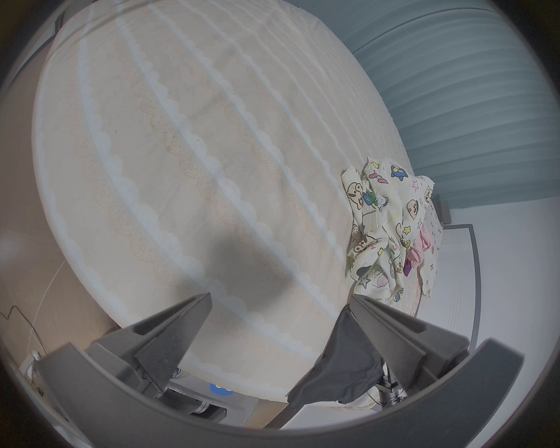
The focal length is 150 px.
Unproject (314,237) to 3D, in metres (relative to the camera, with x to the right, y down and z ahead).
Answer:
(0.050, 0.019, 0.207)

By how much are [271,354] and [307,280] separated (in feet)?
0.354

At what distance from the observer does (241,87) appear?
0.157 metres

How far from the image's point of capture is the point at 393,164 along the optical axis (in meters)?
0.284

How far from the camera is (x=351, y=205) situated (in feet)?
0.856

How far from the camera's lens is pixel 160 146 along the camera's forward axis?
0.108m

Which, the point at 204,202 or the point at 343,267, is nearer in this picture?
the point at 204,202

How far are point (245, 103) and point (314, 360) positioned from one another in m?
0.395

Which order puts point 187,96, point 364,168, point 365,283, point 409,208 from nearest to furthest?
point 187,96
point 365,283
point 409,208
point 364,168

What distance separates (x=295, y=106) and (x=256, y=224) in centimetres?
20.4

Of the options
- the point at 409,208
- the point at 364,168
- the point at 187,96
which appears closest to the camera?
the point at 187,96

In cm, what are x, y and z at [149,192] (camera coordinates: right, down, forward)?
(-11.0, -2.7, 10.3)

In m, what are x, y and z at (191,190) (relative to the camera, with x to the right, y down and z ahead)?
(-0.079, -0.030, 0.124)

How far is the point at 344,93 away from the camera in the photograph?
0.328m

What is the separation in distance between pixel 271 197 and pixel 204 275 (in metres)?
0.108

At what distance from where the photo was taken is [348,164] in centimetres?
27.7

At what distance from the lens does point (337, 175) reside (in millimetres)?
250

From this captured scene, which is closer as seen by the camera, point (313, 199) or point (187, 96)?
point (187, 96)

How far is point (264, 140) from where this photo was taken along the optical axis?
0.172 m

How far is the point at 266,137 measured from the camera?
174 millimetres

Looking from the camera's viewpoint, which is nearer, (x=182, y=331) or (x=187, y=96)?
(x=182, y=331)

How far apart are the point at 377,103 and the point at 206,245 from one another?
37.75 inches

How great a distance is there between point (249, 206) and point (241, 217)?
0.015 metres
